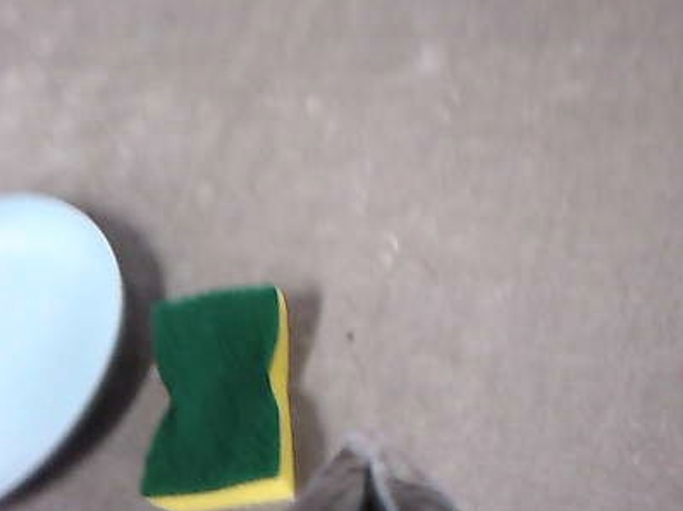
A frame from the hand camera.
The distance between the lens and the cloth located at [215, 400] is 35 centimeters.
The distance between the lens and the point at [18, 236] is 47 centimeters.
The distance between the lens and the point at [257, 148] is 48 centimeters.
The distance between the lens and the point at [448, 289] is 38 centimeters.
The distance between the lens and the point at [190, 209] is 47 centimeters.
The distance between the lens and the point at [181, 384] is 37 centimeters.
